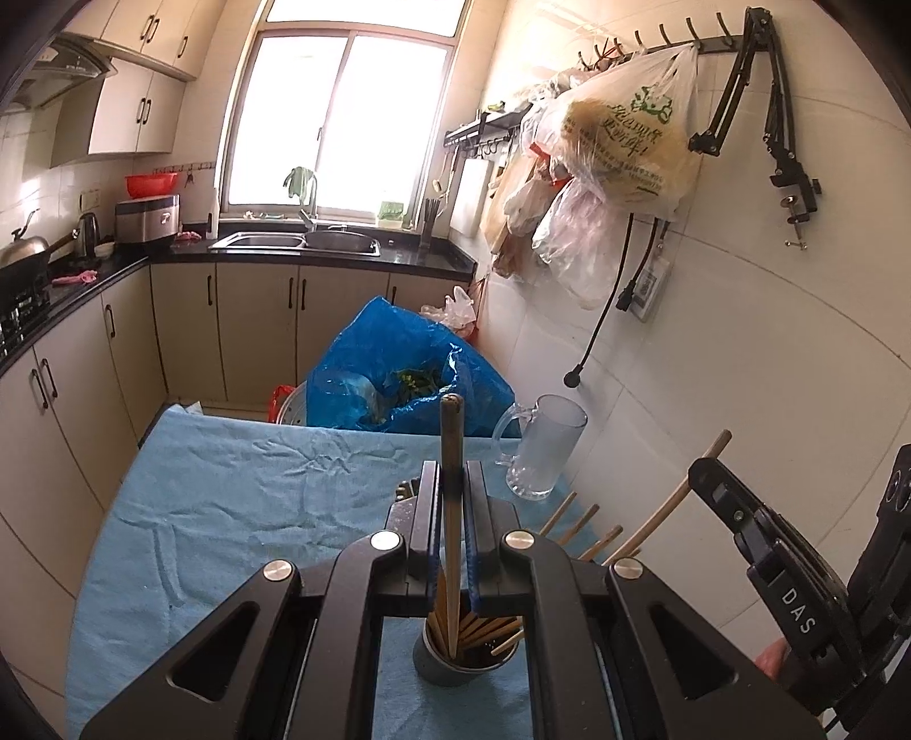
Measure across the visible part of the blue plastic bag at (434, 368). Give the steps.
True span ≈ 40.2 cm
Endpoints: (321, 360), (498, 373)
Span in the image = √((498 − 321)² + (373 − 360)²) = 177 px
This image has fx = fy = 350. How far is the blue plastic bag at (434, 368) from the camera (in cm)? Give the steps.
Depth = focal length × true span ÷ span in the image = 350 × 40.2 ÷ 177 = 79.5 cm
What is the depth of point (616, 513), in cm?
57.4
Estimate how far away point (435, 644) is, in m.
0.229
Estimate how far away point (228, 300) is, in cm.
120.7
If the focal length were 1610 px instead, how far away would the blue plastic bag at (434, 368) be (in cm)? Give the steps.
Depth = focal length × true span ÷ span in the image = 1610 × 40.2 ÷ 177 = 365.7 cm
